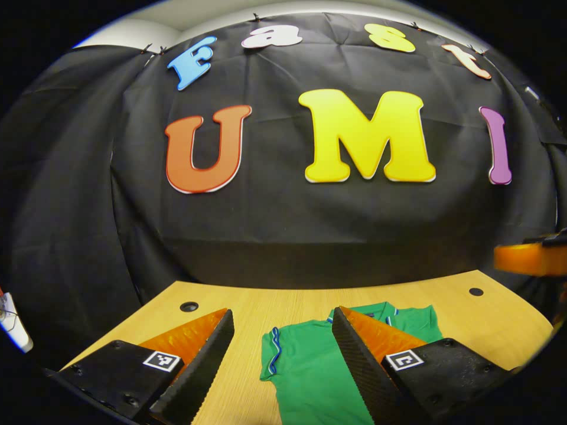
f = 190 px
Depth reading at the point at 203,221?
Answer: Around 48.1 cm.
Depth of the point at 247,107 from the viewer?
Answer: Around 41.9 cm.
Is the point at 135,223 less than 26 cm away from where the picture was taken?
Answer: No.
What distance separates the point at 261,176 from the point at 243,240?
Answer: Around 19.0 cm.
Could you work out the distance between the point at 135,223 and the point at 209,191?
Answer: Around 34.9 cm.
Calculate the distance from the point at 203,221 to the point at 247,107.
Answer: Around 36.8 cm.
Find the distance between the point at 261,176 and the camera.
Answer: Around 43.8 cm.
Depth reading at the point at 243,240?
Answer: Around 47.3 cm.
